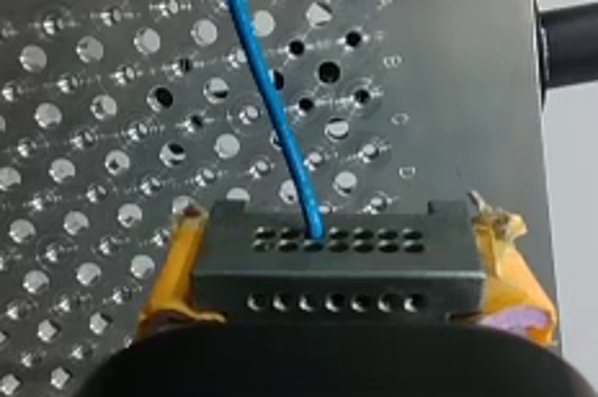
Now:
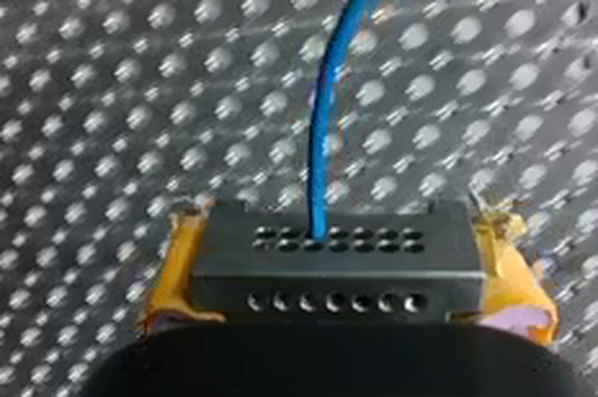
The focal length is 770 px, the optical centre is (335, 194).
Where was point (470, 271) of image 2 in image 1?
moved
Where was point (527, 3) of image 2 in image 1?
[51, 99]
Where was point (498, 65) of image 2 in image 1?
[34, 163]
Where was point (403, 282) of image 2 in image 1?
moved
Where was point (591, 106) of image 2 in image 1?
[135, 201]
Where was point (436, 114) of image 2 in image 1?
out of view
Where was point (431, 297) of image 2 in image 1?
moved
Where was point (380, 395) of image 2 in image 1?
on the gripper
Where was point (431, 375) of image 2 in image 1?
on the gripper
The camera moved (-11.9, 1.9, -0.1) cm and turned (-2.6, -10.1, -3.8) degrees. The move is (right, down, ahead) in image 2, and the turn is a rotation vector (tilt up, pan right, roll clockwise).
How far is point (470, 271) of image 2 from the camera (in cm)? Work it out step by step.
Match in image 1: it moved, so can't triangulate
Estimated depth ≈ 12.0 cm
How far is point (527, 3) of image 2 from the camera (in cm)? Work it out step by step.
Match in image 1: (51, 99)
Lens distortion: small
Without the rotation = (51, 99) rotated by (2.6, 10.1, 3.8) degrees = (203, 55)
Disparity in x = 203 - 527 = -324 px
Pixels from centre = 203 - 335 = -132 px
Depth = (focal length · move right - pixels from centre · move ahead) / disparity = (770 · (-11.9) - (-132) · (-0.1)) / (-324) = (-9163 - 13.2) / (-324) = -9176.2 / (-324) = 28.3 cm
